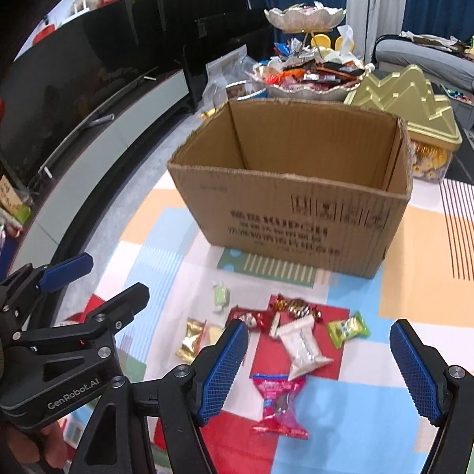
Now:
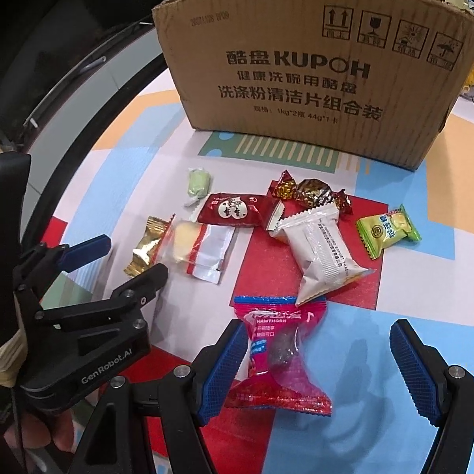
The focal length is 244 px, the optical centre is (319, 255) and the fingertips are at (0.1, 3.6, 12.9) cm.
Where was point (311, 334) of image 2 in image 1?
[297, 395]
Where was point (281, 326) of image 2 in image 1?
[280, 392]
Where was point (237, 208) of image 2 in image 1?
[250, 321]
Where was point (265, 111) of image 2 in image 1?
[262, 245]
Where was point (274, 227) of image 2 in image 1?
[274, 333]
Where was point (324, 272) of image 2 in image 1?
[302, 364]
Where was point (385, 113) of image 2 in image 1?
[342, 253]
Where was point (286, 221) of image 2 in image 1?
[281, 329]
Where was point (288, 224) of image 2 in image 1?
[282, 331]
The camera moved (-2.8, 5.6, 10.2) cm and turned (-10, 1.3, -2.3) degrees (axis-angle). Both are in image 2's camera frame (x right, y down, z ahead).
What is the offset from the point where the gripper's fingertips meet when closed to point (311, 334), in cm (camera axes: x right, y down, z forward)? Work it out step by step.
Same point in image 1: (297, 395)
Lens distortion: too large to triangulate
Depth by eye ≈ 14.9 cm
Right of the camera ≈ -0.5 cm
Down from the camera ≈ 5.0 cm
From the fingertips = (right, down, depth) - fingertips = (-0.5, 5.0, 14.9) - (0.1, 3.6, 12.9) = (-0.6, 1.4, 2.0) cm
Is that point where the fingertips would close? no
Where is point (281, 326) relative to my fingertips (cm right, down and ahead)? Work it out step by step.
Same point in image 1: (280, 392)
Lens distortion: too large to triangulate
Depth by eye ≈ 12.4 cm
Right of the camera ≈ -2.0 cm
Down from the camera ≈ 3.8 cm
From the fingertips = (right, down, depth) - fingertips = (-2.0, 3.8, 12.4) - (0.1, 3.6, 12.9) = (-2.1, 0.2, -0.5) cm
Is that point where the fingertips would close? maybe
